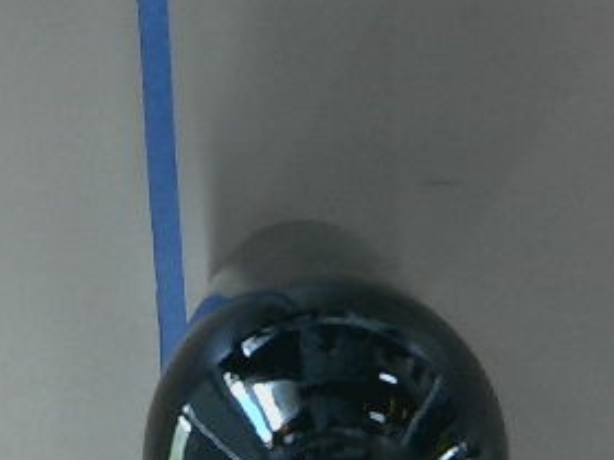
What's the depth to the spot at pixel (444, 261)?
Approximately 13.9 in.
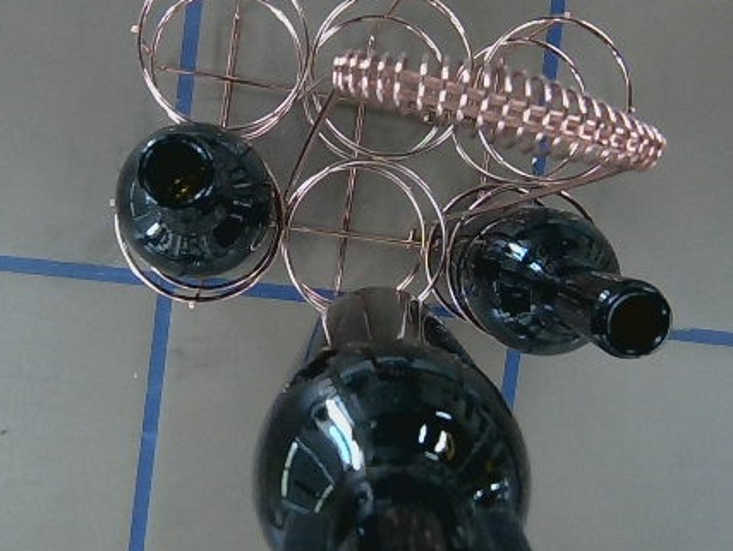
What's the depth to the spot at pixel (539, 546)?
Approximately 22.2 in.
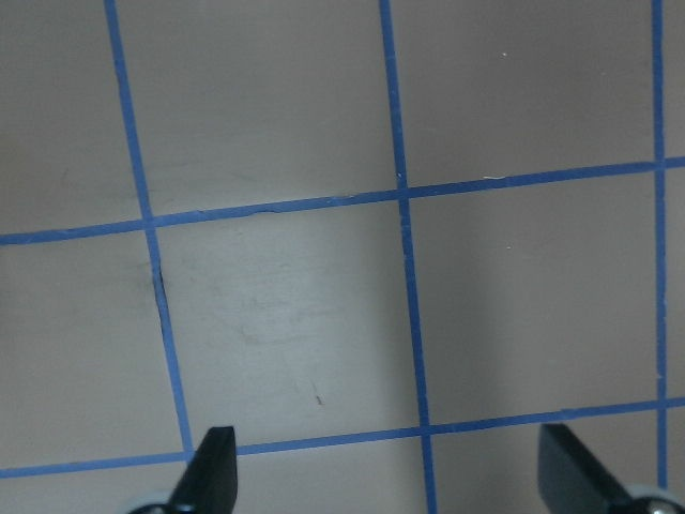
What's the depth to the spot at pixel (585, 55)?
Approximately 17.5 in.
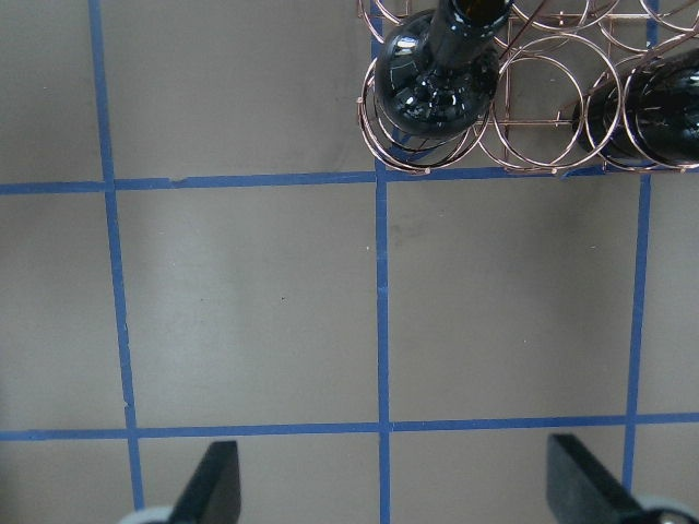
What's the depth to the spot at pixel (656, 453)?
Approximately 19.3 in.
